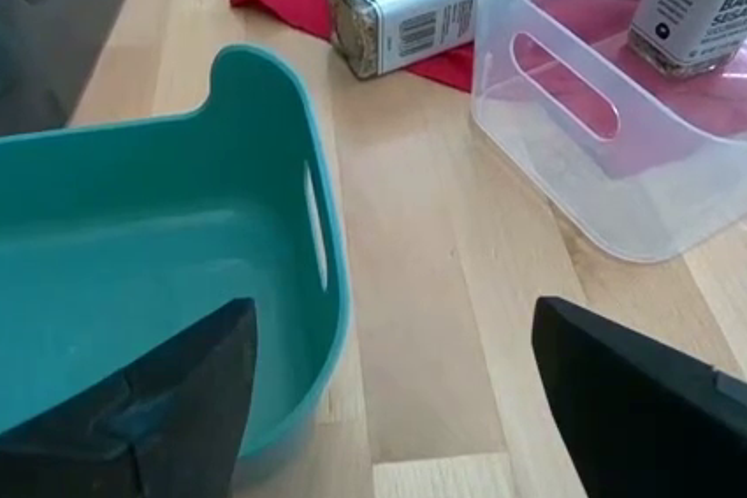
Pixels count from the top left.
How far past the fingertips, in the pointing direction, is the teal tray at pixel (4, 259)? Close to 12.7 cm.
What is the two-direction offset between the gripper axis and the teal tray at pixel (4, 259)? Move 15.8 cm left and 4.4 cm down.
